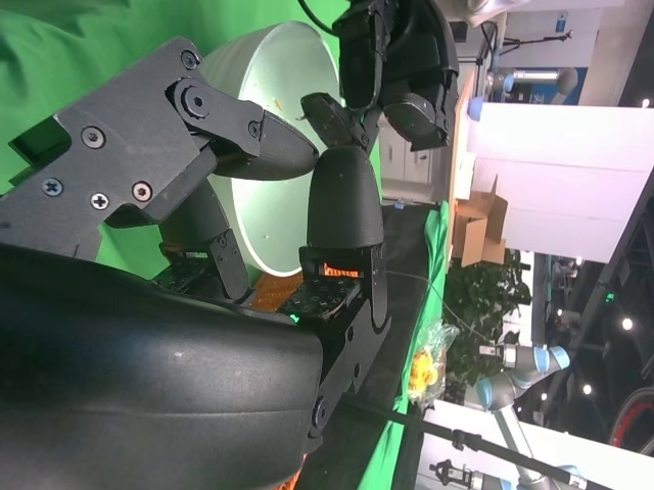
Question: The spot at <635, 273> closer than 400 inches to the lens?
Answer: Yes.

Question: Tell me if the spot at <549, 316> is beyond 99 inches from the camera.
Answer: Yes.

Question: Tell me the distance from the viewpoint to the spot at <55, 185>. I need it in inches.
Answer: 3.3 inches.

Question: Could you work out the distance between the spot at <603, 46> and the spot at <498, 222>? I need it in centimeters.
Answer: 270.9 centimeters.

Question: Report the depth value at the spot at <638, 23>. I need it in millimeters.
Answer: 3597 millimeters.

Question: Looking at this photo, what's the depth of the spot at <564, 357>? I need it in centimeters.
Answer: 131.0 centimeters.

